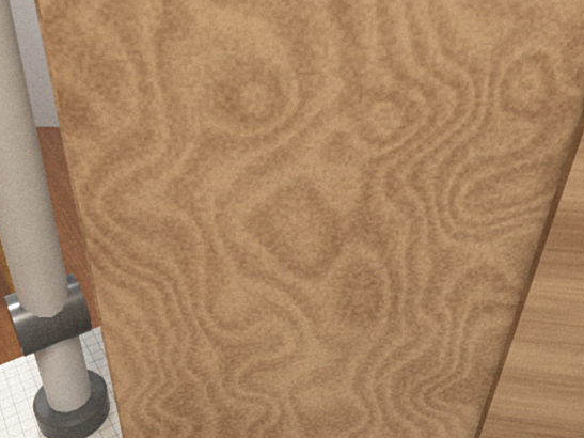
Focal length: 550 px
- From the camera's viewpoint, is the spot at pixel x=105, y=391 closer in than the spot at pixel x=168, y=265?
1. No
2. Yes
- 1
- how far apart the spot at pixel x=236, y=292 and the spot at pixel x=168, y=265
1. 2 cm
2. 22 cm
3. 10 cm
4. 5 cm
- 4
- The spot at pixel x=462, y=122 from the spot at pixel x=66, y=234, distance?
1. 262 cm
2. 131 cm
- 1
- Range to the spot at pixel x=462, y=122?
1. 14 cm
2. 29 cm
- 2
